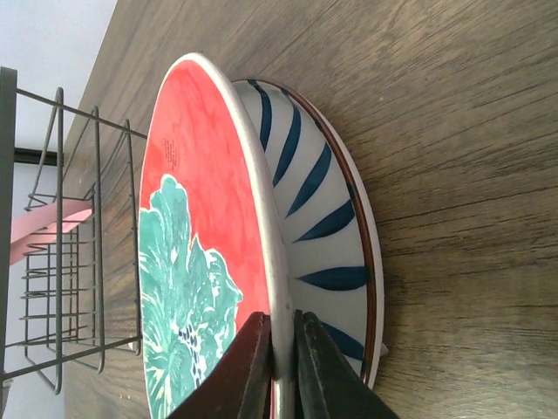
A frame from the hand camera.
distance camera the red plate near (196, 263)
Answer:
20.4 centimetres
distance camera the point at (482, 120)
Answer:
10.1 centimetres
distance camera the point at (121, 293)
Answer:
39.6 centimetres
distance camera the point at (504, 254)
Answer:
9.5 centimetres
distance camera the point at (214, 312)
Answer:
17.9 centimetres
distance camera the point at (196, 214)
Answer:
19.9 centimetres
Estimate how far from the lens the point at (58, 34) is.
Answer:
50.3 centimetres
